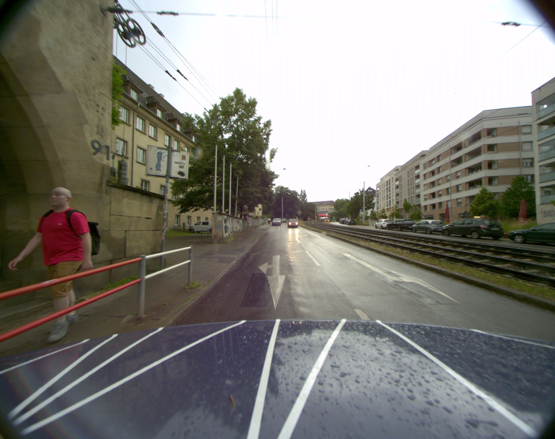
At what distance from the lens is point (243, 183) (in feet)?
65.6

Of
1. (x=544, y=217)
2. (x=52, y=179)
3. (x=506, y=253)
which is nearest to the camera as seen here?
(x=52, y=179)

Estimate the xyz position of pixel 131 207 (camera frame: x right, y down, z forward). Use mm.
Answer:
(-3468, -325, 4592)

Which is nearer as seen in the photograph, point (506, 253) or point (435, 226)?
point (506, 253)

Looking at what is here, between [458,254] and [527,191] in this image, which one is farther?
[527,191]

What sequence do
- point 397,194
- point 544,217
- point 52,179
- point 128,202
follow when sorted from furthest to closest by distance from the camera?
point 397,194 → point 544,217 → point 128,202 → point 52,179

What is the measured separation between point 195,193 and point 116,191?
15488 millimetres

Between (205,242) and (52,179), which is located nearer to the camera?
(52,179)

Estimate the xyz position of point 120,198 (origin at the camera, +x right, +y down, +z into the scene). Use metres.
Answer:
(-3.51, -0.51, 4.33)

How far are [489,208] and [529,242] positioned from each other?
60.3 feet

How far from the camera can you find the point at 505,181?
3408 centimetres

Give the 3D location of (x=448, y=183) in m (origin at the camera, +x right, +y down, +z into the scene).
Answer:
(38.72, -8.61, 44.35)

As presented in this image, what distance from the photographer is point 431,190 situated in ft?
167

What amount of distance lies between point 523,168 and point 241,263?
5200cm

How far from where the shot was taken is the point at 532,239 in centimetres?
1196

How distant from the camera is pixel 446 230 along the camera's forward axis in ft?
59.3

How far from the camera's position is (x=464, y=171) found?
39.6 m

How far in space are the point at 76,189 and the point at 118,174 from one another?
186 cm

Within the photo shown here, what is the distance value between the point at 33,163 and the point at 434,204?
226ft

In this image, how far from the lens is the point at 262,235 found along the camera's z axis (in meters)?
18.6

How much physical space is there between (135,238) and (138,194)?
1166mm

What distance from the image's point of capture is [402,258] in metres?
7.31

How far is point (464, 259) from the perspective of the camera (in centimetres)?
788
